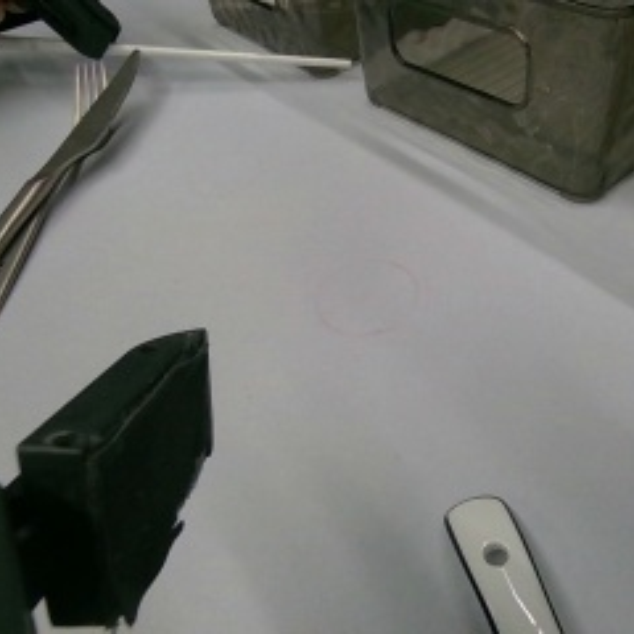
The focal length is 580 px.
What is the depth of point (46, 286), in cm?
24.9
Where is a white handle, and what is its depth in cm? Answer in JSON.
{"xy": [484, 534], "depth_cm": 14.5}
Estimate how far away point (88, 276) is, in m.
0.250
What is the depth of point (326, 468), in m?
0.172
